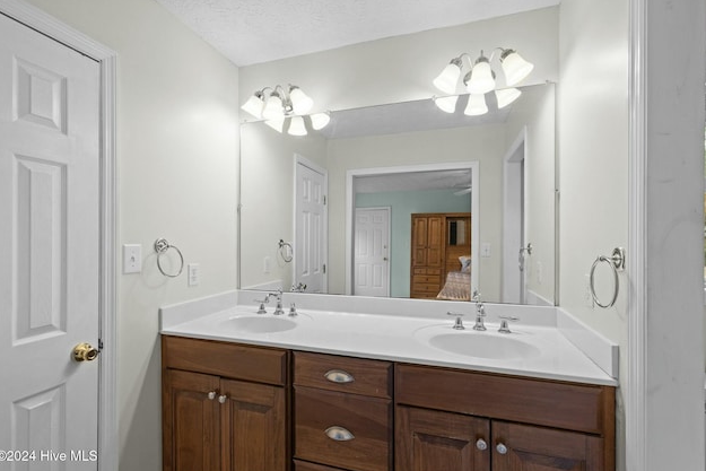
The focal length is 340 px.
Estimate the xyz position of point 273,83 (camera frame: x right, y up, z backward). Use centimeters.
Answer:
(-48, 93, -208)

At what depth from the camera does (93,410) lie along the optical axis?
51.5 inches

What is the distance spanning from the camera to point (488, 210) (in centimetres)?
176

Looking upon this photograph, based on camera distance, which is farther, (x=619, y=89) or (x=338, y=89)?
(x=338, y=89)

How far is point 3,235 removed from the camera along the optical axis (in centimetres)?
106

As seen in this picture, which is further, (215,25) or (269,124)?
(269,124)

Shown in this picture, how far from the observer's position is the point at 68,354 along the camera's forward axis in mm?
1225

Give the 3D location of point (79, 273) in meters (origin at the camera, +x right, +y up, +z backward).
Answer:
(-1.00, -0.14, -1.26)

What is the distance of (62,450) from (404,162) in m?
1.88

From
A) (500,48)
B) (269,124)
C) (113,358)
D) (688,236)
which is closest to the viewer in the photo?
(688,236)

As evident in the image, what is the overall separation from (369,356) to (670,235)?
97cm

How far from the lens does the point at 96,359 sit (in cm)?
132

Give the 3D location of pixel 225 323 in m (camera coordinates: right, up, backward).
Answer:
(-0.66, -0.46, -1.77)

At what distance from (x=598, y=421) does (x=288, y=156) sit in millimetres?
1873

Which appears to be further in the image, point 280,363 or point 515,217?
point 515,217

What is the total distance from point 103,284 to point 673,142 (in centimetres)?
191

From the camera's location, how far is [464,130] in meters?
1.78

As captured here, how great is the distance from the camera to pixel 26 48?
1101 millimetres

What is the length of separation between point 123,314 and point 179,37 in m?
1.35

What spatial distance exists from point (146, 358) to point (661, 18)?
2148 mm

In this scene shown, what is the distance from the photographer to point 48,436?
116 cm

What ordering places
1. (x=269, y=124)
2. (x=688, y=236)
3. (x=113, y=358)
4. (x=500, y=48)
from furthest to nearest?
(x=269, y=124)
(x=500, y=48)
(x=113, y=358)
(x=688, y=236)

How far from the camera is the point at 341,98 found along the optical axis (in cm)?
196
